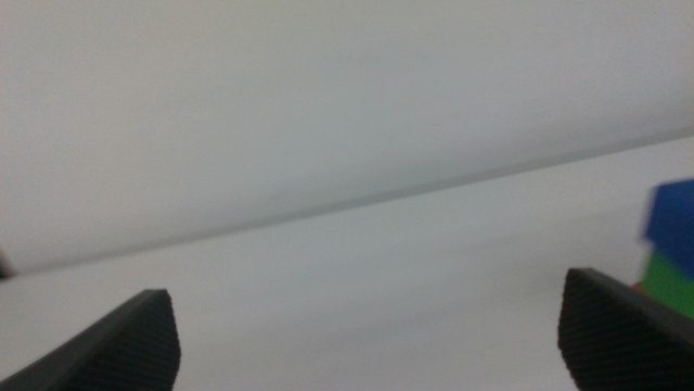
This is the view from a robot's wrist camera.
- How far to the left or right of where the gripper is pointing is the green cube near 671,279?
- 23.6 centimetres to the right
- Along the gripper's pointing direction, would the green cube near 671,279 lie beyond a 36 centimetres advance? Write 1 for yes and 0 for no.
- 0
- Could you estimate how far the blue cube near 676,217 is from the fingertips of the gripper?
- 32.3 centimetres
